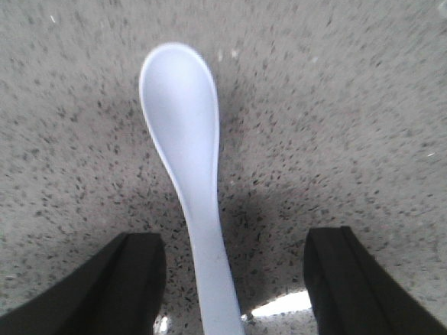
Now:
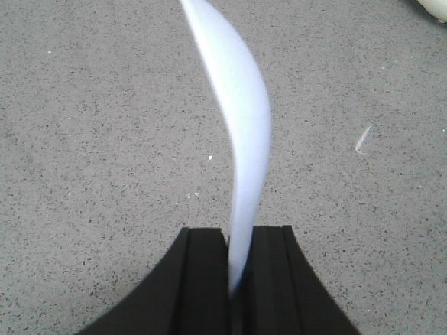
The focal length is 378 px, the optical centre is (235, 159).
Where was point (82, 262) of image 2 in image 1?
[25, 155]
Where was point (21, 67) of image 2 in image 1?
out of view
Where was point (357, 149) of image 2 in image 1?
out of view
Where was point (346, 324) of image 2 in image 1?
on the gripper
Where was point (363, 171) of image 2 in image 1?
out of view
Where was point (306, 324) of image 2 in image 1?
on the gripper
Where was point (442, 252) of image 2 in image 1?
out of view
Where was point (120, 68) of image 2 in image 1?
out of view
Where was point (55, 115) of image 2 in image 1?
out of view
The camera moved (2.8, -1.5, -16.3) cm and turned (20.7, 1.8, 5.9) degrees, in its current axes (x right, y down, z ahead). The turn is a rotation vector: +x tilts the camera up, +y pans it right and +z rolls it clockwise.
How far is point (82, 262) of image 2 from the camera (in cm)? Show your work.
In image 1: (25, 155)
Lens distortion: small
Corrected for the turn = (25, 155) rotated by (-20.7, -1.8, -5.9) degrees = (0, 324)
Parallax in x = 0 - 82 = -82 px
Pixels from centre = 0 - 235 = -235 px
Depth = (focal length * move right - pixels from centre * move ahead) / parallax = (378 * 2.8 - (-235) * (-16.3)) / (-82) = (1058.4 - 3830.5) / (-82) = -2772.1 / (-82) = 33.8 cm
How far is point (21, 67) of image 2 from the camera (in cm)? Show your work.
In image 1: out of view, so can't triangulate
Depth by eye ≈ 44.9 cm
